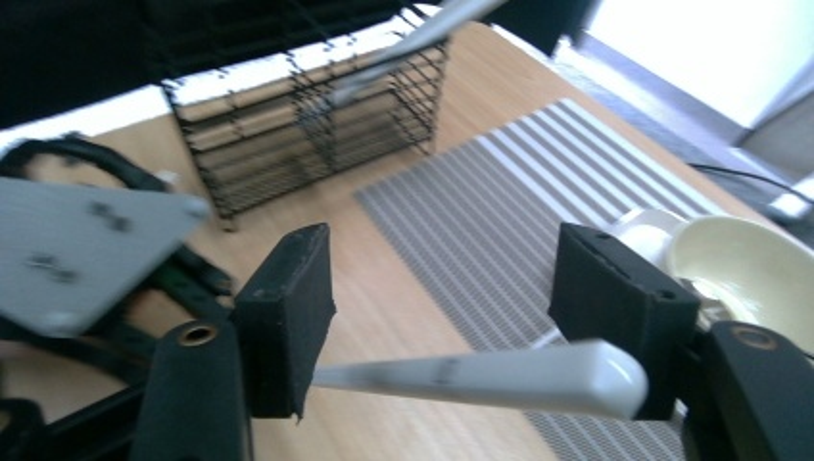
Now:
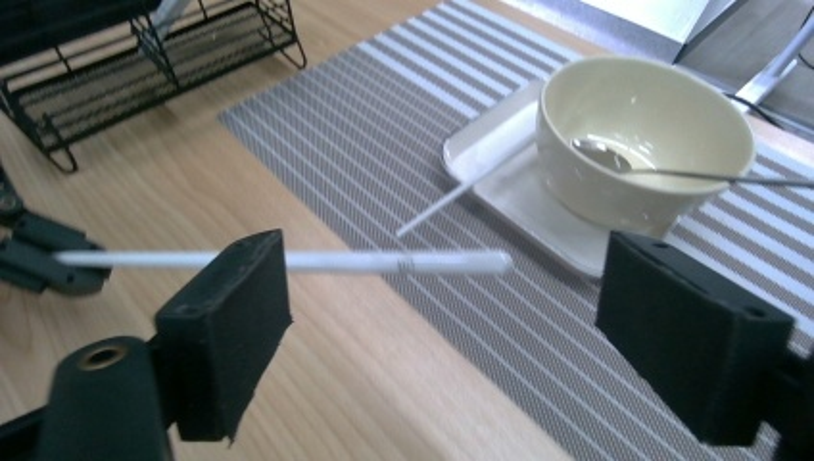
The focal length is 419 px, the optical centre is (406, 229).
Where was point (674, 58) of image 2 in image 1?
[738, 141]
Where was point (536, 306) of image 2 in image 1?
[634, 435]
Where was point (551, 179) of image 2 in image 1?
hidden
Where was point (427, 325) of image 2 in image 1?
[538, 437]
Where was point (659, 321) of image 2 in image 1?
on the gripper
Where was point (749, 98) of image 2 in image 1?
[811, 195]
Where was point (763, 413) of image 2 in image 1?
on the gripper
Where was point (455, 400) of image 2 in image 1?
out of view
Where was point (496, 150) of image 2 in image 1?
hidden
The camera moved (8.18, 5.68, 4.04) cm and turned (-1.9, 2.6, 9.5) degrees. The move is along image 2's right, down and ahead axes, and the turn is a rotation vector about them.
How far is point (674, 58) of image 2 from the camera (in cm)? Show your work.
In image 1: (738, 141)
Lens distortion: small
With the camera's turn undone = (738, 141) rotated by (1.9, -2.6, -9.5) degrees = (692, 79)
Shift in y = 79 - 58 = 21 px
Pixels from centre = 79 - 229 = -150 px
Depth = (focal length * move down - pixels from centre * move ahead) / shift = (419 * 5.68 - (-150) * 4.04) / 21 = (2379.92 - (-606)) / 21 = 2985.92 / 21 = 142.2 cm
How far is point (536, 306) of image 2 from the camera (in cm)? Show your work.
In image 1: (634, 435)
Lens distortion: small
With the camera's turn undone = (634, 435) rotated by (1.9, -2.6, -9.5) degrees = (635, 376)
Shift in x = 635 - 536 = 99 px
Pixels from centre = 635 - 406 = 229 px
Depth = (focal length * move right - pixels from centre * move ahead) / shift = (419 * 8.18 - 229 * 4.04) / 99 = (3427.42 - 925.16) / 99 = 2502.26 / 99 = 25.3 cm
